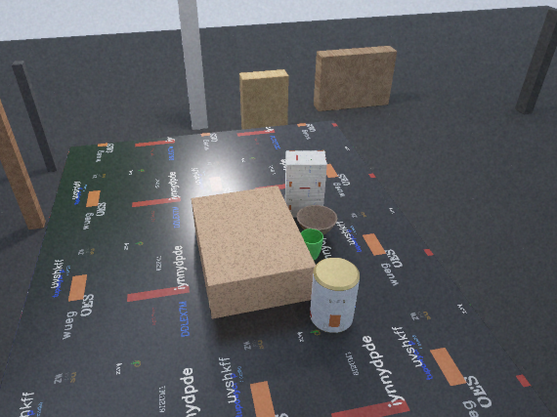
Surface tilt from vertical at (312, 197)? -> about 0 degrees
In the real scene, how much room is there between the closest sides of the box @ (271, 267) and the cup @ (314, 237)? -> about 0.008 meters
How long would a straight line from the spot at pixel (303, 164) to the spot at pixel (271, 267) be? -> about 0.259 meters
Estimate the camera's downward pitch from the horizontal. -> about 37 degrees
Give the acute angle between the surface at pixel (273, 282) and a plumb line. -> about 0 degrees
